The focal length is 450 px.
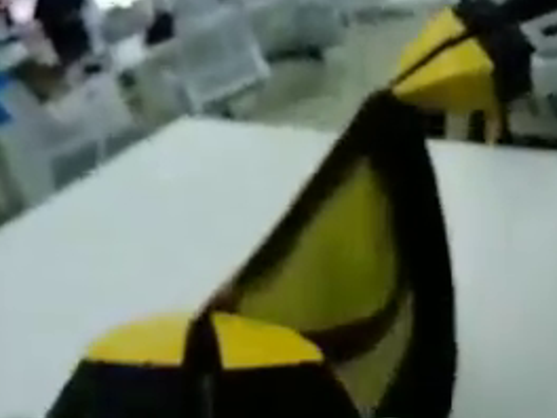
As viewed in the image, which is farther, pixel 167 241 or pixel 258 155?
pixel 258 155

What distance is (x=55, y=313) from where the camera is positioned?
2.185 feet

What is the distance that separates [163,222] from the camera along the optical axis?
84.8cm

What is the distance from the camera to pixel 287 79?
376.2cm

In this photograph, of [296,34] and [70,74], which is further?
[296,34]

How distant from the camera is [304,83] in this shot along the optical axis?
11.708ft

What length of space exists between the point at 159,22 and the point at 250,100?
3.091 feet

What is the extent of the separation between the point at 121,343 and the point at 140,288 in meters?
0.628

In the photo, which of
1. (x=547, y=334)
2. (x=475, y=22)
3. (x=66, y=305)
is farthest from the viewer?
(x=66, y=305)

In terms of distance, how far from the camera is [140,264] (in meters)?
0.745

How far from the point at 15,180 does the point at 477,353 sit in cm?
241.8

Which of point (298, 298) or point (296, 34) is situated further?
point (296, 34)

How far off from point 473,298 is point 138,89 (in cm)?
346.9

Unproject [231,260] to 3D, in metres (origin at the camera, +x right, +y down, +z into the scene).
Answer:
(-0.073, 0.082, 0.702)

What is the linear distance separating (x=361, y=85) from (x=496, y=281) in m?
2.865

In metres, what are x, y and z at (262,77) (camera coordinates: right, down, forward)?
(-0.084, -0.769, 2.555)

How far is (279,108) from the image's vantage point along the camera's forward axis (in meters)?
3.231

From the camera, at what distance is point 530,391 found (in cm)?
38.4

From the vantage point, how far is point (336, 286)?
17.9 centimetres

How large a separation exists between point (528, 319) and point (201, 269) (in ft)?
1.585

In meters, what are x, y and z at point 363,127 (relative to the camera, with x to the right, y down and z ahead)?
(0.040, -0.036, 0.201)

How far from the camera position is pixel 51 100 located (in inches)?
84.57

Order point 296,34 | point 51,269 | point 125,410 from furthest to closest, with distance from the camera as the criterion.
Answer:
point 296,34
point 51,269
point 125,410
